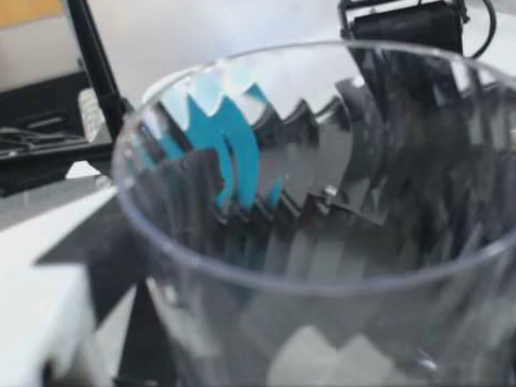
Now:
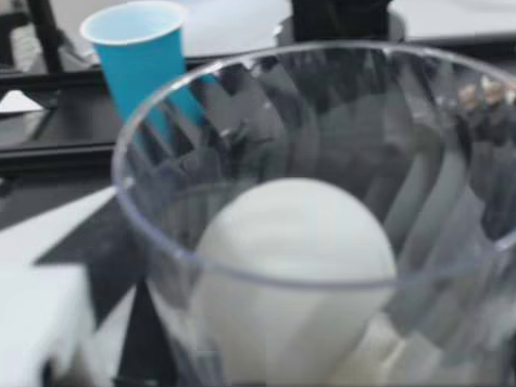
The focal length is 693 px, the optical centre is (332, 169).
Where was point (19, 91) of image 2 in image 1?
[85, 162]
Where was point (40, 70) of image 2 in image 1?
[106, 139]
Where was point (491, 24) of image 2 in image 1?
out of view
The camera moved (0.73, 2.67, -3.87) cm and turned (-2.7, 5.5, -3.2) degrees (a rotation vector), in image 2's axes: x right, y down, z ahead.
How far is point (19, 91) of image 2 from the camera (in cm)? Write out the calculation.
Match in image 1: (85, 162)
Lens distortion: small
Corrected for the turn = (85, 162) rotated by (2.7, -5.5, 3.2) degrees = (8, 112)
Disparity in y = 112 - 91 = 21 px
Pixels from centre = 112 - 169 = -57 px
Depth = (focal length × move down - pixels from centre × move ahead) / disparity = (693 × 2.67 - (-57) × (-3.87)) / 21 = (1850.31 - 220.59) / 21 = 1629.72 / 21 = 77.6 cm
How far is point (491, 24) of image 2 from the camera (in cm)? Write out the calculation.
Match in image 1: out of view, so can't triangulate
Depth by eye ≈ 86.8 cm
